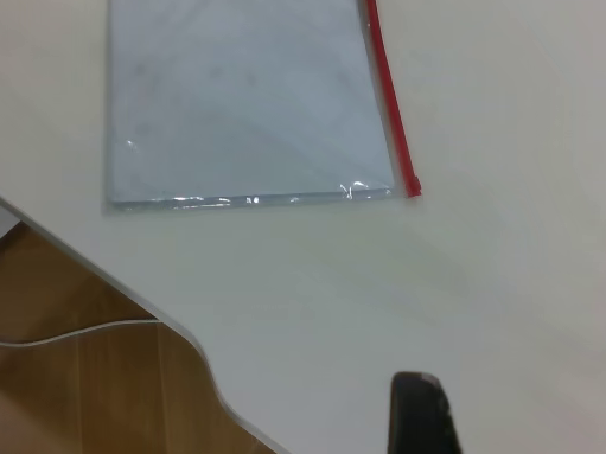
**Question:** What distance separates the spot at (229,37) from the camera, in millimeters?
**Answer:** approximately 616 millimetres

**Question:** So how far away from us is the spot at (420,121) in this picture, in millimeters?
**Answer:** approximately 593 millimetres

**Question:** Could you work out the distance between the spot at (50,13) and the spot at (133,141), in millimeters?
**Answer:** approximately 152 millimetres

**Question:** The spot at (432,11) closer than the spot at (133,141)?
**Answer:** no

**Question:** Kindly provide the distance between the spot at (75,49) and the spot at (229,37). (in millimeters)
**Answer:** approximately 128 millimetres

**Question:** how far away is the spot at (50,13) from the camera in this shot
(in millimeters)
**Answer:** approximately 609 millimetres

**Question:** How far does the spot at (75,49) lie from the point of view of this shot, in millimeters?
**Answer:** approximately 593 millimetres

